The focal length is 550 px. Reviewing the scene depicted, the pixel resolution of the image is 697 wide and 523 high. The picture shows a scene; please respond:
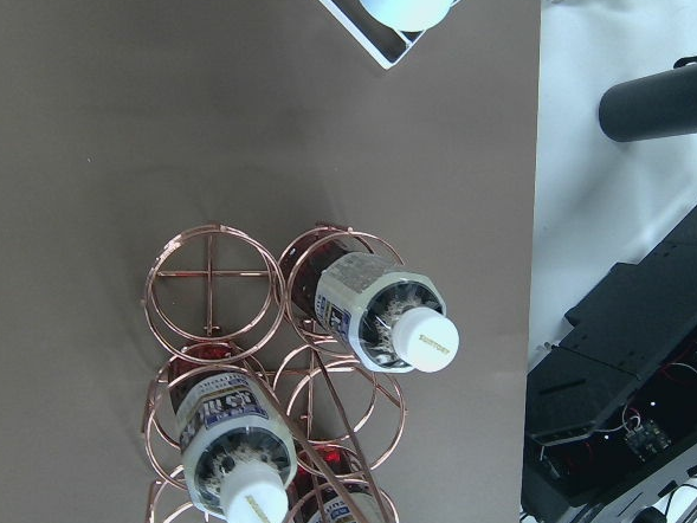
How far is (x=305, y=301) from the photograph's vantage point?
0.405 m

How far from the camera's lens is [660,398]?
0.641m

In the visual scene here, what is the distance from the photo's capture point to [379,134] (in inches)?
18.90

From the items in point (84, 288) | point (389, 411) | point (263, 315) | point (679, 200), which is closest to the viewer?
point (84, 288)

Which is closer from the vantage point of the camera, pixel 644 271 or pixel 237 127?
pixel 237 127

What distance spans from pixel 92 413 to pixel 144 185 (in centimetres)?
18.7

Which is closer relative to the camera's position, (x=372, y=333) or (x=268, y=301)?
(x=372, y=333)

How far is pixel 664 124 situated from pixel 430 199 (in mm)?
297

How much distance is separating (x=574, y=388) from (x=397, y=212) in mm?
270

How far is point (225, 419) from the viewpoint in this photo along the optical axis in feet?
0.971

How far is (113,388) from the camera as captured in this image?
44.0 cm

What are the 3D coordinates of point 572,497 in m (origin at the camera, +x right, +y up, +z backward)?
(0.219, -0.231, -0.540)

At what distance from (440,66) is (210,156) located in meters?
0.218

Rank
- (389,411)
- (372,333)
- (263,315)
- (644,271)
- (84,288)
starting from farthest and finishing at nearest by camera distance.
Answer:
(644,271) → (389,411) → (263,315) → (84,288) → (372,333)

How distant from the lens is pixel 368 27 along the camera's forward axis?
460 mm

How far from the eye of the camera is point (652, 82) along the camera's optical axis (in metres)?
0.596

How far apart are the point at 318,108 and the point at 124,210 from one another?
17.7 cm

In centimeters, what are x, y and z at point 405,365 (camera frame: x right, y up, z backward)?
(3.1, -5.6, -29.7)

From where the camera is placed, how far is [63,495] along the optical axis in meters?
0.437

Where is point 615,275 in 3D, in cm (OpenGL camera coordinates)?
(32.7, -1.7, -67.6)

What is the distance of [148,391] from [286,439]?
19.7 centimetres

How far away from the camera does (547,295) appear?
2.170 ft

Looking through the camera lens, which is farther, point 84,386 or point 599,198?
point 599,198
